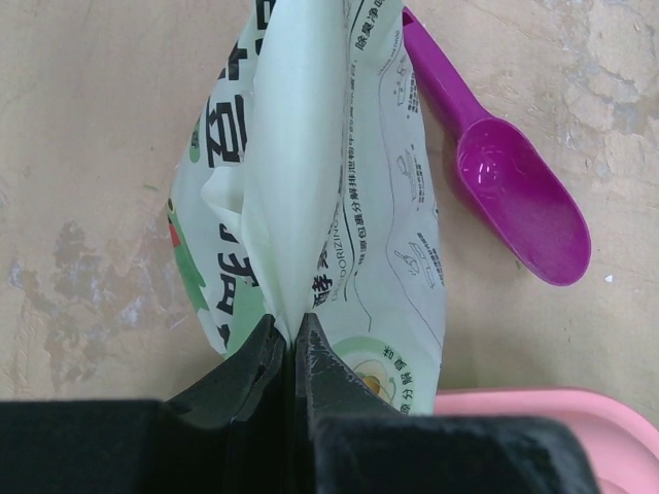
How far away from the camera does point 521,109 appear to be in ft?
1.122

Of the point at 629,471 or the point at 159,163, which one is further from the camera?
the point at 159,163

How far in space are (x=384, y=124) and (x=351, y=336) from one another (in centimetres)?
9.2

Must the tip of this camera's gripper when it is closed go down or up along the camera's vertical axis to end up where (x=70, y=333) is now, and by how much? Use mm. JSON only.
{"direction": "down", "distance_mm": 43}

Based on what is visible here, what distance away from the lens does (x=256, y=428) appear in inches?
2.70

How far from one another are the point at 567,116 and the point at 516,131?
0.068 m

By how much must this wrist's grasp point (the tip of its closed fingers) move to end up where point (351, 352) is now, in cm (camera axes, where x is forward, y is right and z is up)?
(1.4, 2.0, -1.2)

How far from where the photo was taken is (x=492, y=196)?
32.2 cm

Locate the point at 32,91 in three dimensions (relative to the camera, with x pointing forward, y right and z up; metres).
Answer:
(0.354, -0.245, 0.128)

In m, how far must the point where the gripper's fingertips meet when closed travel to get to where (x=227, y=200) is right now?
0.047

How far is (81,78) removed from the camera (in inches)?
13.92

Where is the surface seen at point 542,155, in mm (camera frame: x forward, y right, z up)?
(340, 161, 69)

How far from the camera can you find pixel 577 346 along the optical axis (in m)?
0.332

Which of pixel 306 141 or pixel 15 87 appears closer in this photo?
pixel 306 141

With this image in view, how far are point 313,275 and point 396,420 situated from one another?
10.0 cm

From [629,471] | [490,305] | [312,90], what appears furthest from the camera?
[490,305]

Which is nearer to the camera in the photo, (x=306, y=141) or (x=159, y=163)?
(x=306, y=141)

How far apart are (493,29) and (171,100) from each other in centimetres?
25.9

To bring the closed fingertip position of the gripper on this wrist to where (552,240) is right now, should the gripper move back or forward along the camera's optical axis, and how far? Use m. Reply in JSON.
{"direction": "forward", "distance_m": 0.150}

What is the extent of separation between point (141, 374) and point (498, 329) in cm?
27.7

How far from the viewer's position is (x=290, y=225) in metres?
0.124

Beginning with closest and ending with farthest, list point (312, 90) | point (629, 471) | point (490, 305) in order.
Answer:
point (312, 90), point (629, 471), point (490, 305)

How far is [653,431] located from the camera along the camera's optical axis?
9.81 inches

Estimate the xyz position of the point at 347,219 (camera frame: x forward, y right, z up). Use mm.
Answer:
(171, 7, 10)

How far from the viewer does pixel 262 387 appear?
0.278ft

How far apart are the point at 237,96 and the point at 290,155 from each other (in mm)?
50

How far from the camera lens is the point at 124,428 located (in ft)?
0.105
